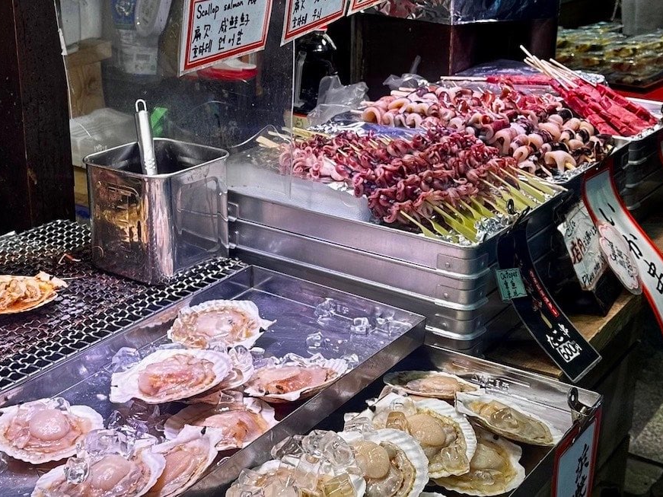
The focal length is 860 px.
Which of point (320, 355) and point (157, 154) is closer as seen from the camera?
point (320, 355)

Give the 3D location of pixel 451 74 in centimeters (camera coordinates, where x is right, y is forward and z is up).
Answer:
(57, 413, 83)

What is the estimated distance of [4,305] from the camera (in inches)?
80.7

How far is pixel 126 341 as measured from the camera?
6.59ft

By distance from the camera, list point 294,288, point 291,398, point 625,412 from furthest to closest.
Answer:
1. point 625,412
2. point 294,288
3. point 291,398

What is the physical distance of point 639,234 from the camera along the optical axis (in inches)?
113

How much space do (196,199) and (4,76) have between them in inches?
30.7

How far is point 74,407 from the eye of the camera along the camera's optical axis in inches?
69.4

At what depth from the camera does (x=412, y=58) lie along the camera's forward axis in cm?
423

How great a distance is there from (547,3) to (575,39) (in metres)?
1.33

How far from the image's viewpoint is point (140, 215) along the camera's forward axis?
2.16 meters

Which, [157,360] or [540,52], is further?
[540,52]

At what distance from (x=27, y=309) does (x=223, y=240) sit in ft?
1.96

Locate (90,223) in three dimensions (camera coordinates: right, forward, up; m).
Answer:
(-0.64, 2.29, 0.07)

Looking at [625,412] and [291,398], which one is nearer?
[291,398]

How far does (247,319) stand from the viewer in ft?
6.98

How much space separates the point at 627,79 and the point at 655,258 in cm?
249

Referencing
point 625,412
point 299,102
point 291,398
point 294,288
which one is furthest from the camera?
point 299,102

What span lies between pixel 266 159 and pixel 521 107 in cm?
119

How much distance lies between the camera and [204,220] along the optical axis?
2.32 m

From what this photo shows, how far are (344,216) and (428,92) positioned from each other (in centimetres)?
129

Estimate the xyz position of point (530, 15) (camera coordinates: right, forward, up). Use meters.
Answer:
(0.97, 4.26, 1.14)

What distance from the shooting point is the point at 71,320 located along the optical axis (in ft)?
6.68
